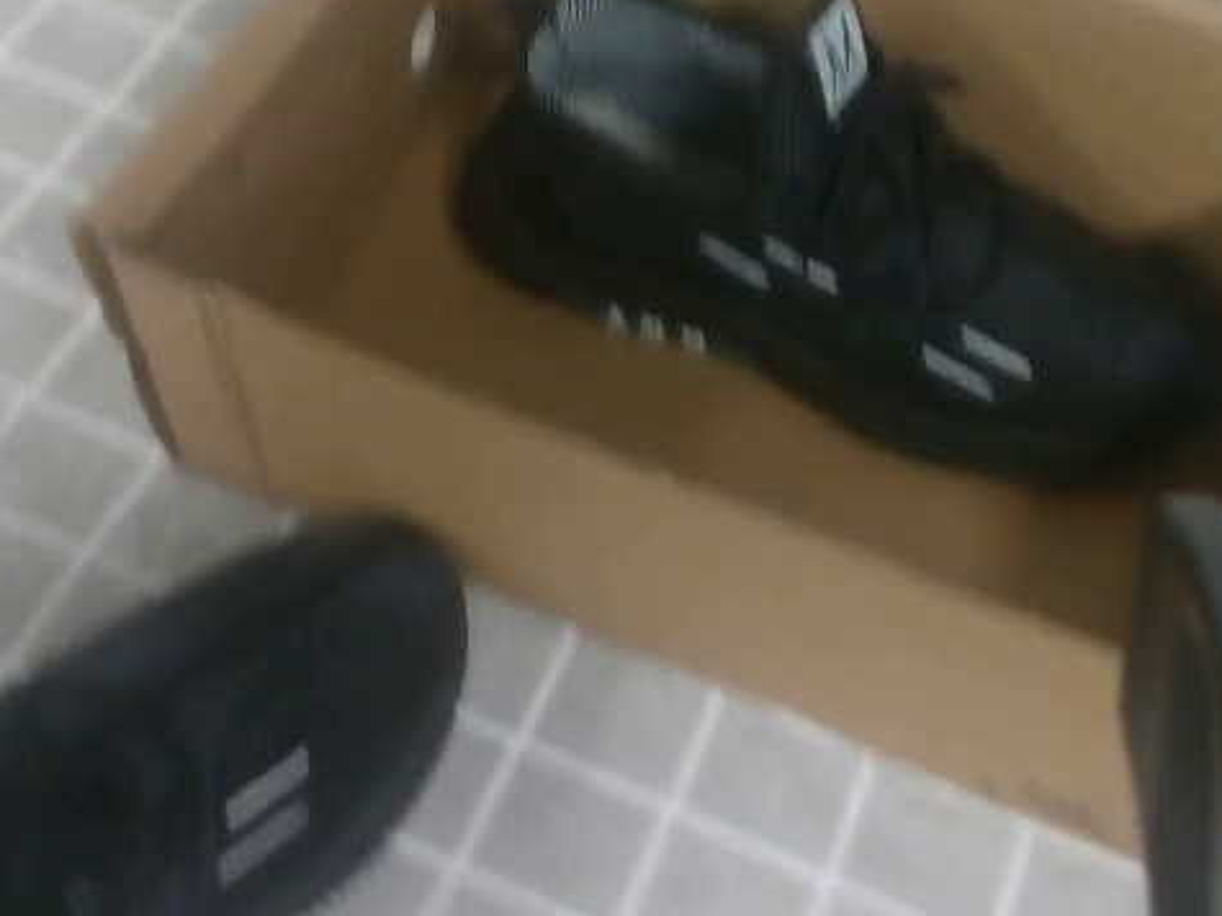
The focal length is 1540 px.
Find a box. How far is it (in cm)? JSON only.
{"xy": [1122, 3], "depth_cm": 46.5}
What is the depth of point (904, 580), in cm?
35.9
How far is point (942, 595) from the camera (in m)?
0.36
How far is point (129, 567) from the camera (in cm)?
47.0
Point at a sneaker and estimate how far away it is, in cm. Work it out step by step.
Location: (716, 183)
Endpoints: (798, 393), (936, 74)
Size in the image = √((936 − 798)² + (393 − 74)²) = 348 px
Actual size ≈ 11.3 cm
Depth = focal length × actual size / size in the image = 1540 × 11.3 / 348 = 50.0 cm
